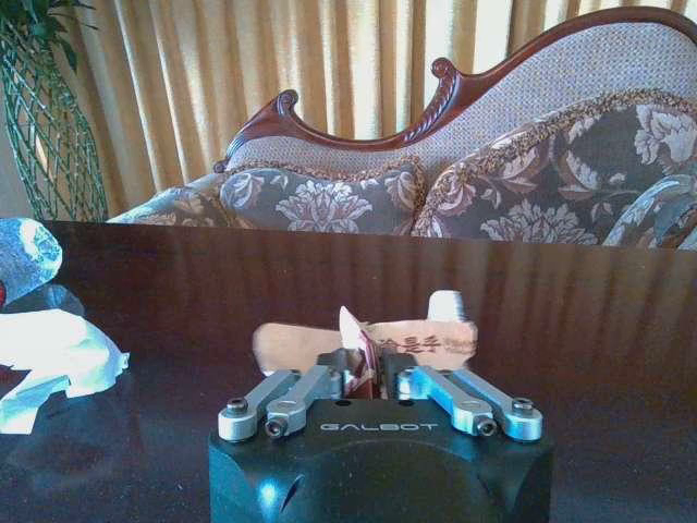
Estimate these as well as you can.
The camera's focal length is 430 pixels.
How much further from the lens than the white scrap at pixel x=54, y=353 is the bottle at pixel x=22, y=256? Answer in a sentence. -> The extra depth of the bottle at pixel x=22, y=256 over the white scrap at pixel x=54, y=353 is 0.13 m.
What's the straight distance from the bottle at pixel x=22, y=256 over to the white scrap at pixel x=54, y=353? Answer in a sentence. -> The distance of the bottle at pixel x=22, y=256 from the white scrap at pixel x=54, y=353 is about 0.18 m.
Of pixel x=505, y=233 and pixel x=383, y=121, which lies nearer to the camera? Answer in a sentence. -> Between pixel x=505, y=233 and pixel x=383, y=121, the one more in the foreground is pixel x=505, y=233.
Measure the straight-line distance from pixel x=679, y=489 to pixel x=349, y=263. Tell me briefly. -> The distance of pixel x=679, y=489 from pixel x=349, y=263 is about 0.27 m.
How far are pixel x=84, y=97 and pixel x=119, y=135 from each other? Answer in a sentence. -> The actual distance between pixel x=84, y=97 and pixel x=119, y=135 is close to 0.26 m.
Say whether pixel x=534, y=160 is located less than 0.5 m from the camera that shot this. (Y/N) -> N.
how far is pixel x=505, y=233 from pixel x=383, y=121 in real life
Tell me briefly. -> distance from pixel x=383, y=121 to pixel x=505, y=233 is roughly 1.05 m
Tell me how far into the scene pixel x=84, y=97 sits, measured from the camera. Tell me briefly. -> The distance between the lens and pixel x=84, y=97 is 2.33 m.
